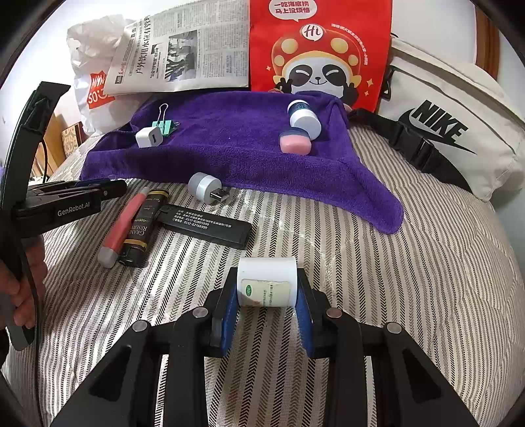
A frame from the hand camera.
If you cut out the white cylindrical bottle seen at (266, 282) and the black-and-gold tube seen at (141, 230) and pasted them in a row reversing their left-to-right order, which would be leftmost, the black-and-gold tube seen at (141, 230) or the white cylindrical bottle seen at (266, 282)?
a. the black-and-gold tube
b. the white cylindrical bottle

b

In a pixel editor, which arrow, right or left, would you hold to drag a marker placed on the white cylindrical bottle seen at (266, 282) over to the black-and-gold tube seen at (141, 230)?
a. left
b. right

a

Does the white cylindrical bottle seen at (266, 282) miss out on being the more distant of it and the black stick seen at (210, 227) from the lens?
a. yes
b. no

a

